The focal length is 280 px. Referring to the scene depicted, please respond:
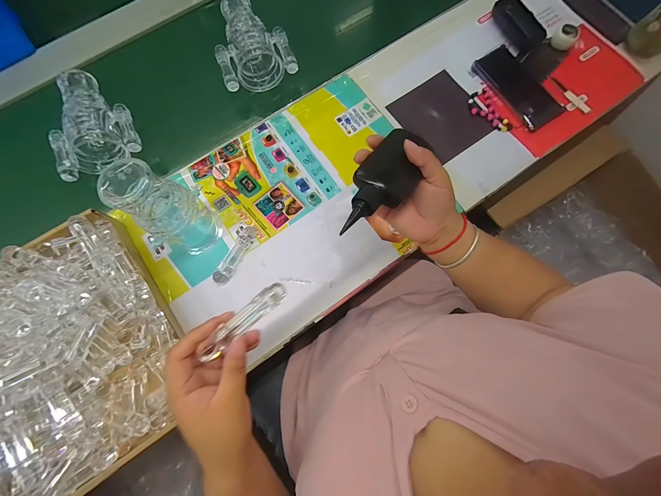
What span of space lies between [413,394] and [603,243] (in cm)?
73.7

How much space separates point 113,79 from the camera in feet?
1.739

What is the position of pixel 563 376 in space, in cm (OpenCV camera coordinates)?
(17.3, 9.5, 20.9)

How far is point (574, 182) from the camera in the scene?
2.297 ft

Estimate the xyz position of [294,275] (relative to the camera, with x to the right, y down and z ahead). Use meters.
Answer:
(-0.057, 0.043, 0.444)

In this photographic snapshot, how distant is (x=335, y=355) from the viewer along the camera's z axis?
447 millimetres

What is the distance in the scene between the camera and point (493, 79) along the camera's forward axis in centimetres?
51.9

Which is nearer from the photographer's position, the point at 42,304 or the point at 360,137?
the point at 42,304

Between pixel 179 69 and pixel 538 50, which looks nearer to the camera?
pixel 538 50

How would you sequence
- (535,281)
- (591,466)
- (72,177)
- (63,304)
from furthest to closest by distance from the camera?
(72,177), (63,304), (535,281), (591,466)

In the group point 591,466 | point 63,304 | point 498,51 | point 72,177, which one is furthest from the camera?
point 498,51

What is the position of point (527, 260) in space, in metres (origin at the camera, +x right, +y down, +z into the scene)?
(0.244, 0.016, 0.349)

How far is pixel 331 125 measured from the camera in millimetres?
494

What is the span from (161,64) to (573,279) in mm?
1106

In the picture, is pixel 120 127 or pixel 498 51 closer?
pixel 120 127

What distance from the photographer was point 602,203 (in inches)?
27.80

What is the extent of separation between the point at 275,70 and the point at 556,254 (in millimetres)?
804

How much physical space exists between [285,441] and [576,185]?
86.5 centimetres

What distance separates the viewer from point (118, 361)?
393mm

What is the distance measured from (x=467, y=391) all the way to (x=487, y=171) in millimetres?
380

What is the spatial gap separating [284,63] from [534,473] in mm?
578

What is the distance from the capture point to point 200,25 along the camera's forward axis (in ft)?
1.940

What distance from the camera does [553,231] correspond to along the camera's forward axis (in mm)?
755
